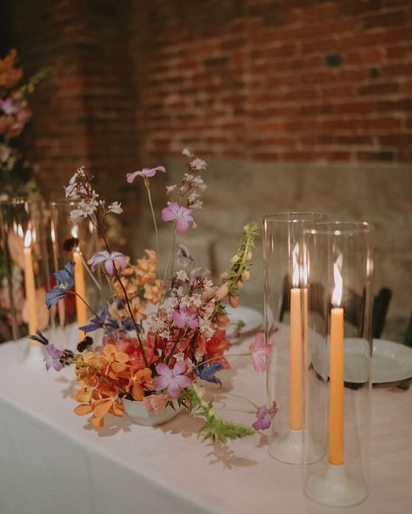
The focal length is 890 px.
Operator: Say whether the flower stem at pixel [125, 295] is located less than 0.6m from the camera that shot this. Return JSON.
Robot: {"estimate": false}
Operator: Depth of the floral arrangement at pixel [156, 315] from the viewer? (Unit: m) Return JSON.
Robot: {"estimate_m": 1.29}
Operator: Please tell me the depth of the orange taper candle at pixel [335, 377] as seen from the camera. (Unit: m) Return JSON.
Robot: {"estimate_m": 1.12}
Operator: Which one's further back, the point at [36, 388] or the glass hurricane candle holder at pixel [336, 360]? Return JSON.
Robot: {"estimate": "point at [36, 388]"}
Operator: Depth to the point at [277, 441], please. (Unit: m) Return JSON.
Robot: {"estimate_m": 1.26}
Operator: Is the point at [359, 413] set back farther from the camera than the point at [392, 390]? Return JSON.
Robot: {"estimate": false}
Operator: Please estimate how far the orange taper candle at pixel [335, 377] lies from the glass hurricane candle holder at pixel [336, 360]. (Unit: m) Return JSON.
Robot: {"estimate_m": 0.02}
